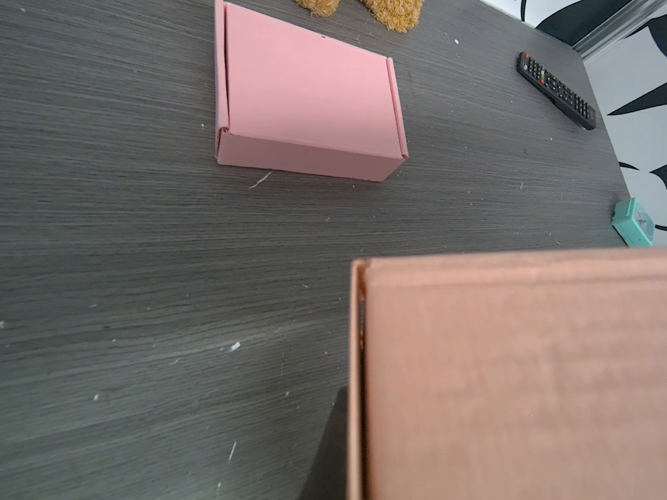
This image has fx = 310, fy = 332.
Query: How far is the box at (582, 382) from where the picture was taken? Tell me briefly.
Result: It's roughly 4.9cm from the lens.
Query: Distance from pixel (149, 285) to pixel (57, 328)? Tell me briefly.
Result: That's roughly 4.6cm.
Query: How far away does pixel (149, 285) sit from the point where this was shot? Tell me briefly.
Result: Close to 21.0cm.
